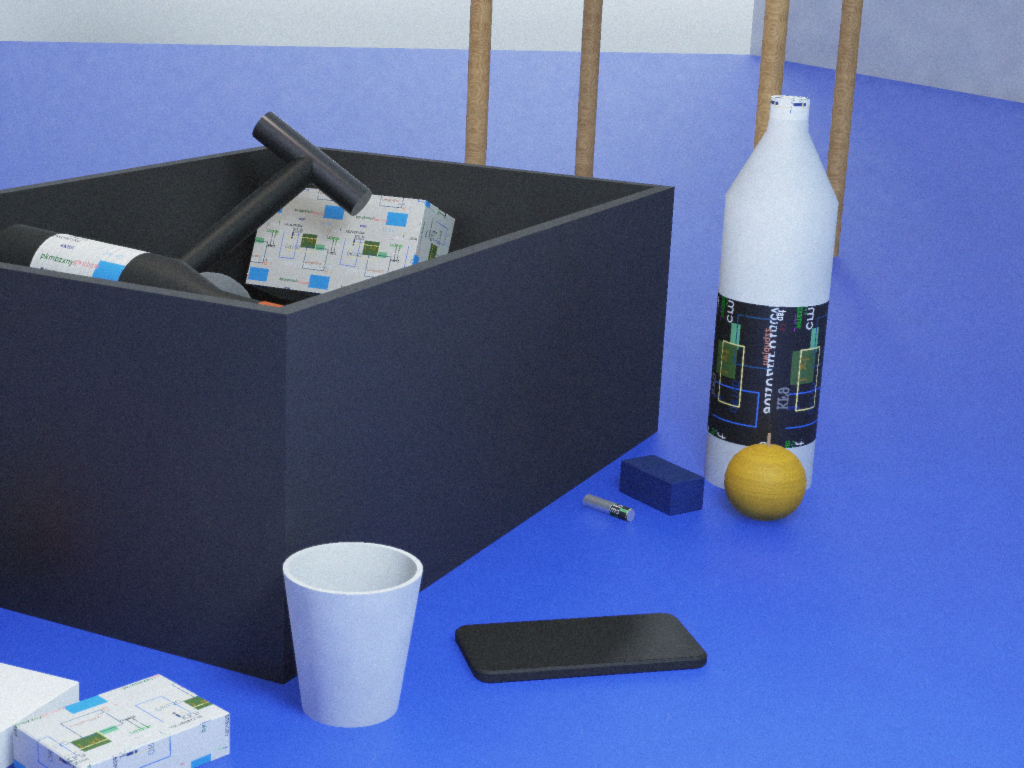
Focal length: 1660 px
[request] Let me know the depth of the phone at [578, 647]. Measure in cm.
[reply] It's about 101.0 centimeters away.
[request] Let me know the depth of the spot at [113, 438]. Measure in cm.
[reply] It's about 97.7 centimeters away.
[request] Let me know the depth of the block at [661, 485]. Measure in cm.
[reply] It's about 127.2 centimeters away.
[request] Let me know the depth of the box at [343, 243]. Measure in cm.
[reply] It's about 146.5 centimeters away.
[request] Let me know the depth of the battery at [609, 508]. Measure in cm.
[reply] It's about 125.9 centimeters away.
